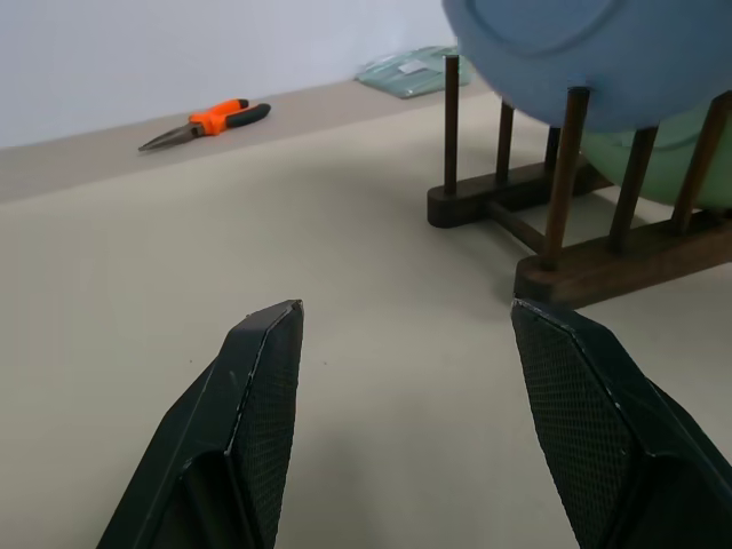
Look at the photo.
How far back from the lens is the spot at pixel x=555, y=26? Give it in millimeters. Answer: 154 mm.
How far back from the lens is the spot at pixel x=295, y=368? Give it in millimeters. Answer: 95 mm.
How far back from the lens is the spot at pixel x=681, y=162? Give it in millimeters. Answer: 214 mm.
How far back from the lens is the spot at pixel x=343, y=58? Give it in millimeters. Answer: 628 mm.
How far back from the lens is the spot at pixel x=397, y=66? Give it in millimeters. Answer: 608 mm.
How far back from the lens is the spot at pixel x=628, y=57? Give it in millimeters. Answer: 144 mm.
